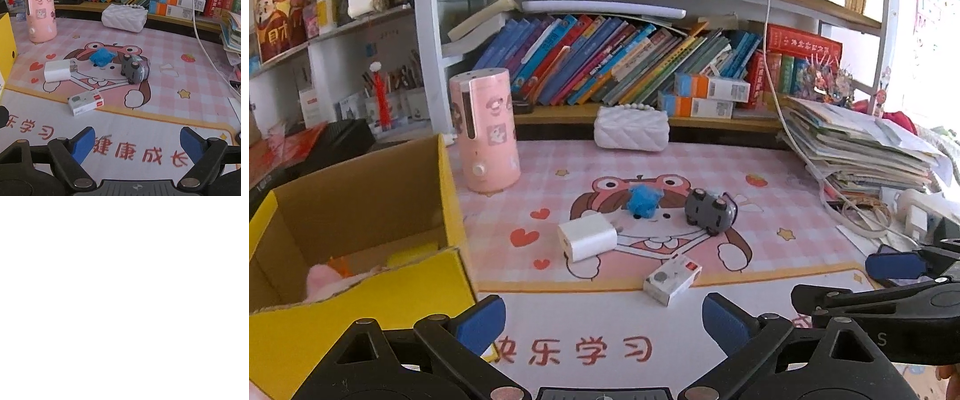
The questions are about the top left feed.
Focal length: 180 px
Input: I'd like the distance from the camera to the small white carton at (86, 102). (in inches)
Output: 11.2
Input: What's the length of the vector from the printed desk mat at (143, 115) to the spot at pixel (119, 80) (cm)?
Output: 9.3
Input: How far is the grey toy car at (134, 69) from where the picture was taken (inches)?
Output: 12.6
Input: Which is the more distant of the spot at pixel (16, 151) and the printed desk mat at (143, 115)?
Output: printed desk mat at (143, 115)
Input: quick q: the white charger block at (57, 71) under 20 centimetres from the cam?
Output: No.
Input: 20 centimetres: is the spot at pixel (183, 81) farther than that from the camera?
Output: Yes.
